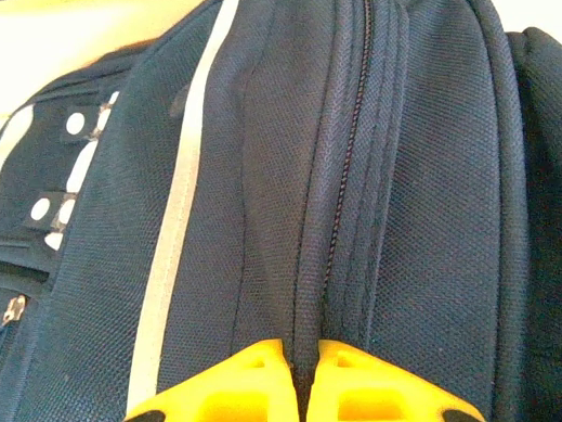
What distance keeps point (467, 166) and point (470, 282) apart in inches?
1.17

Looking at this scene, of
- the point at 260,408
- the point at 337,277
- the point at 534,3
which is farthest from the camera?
the point at 534,3

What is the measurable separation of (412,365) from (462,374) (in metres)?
0.011

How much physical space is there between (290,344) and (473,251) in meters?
0.049

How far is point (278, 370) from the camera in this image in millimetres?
76

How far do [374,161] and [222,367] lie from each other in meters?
0.058

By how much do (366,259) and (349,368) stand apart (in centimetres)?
2.7

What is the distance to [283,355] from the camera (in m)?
0.083

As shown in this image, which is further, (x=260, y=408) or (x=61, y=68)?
(x=61, y=68)

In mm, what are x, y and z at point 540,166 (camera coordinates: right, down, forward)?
(73, -13, 118)

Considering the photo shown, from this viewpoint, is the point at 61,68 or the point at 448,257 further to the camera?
the point at 61,68

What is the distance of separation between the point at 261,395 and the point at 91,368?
0.266 ft

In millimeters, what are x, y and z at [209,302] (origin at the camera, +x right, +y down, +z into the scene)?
(-19, 25, 117)

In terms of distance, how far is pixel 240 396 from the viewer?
72 millimetres

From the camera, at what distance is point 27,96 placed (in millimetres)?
409

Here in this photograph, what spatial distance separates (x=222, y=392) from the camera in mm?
71

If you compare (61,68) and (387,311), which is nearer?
(387,311)

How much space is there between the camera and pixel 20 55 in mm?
368

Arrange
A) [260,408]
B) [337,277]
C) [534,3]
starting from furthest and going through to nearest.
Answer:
[534,3] → [337,277] → [260,408]

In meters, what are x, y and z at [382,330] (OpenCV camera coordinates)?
(0.023, 0.027, 0.097)

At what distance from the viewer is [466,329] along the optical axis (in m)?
0.095

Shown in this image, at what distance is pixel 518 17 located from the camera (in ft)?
1.219

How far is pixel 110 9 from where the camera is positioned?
33.8 centimetres
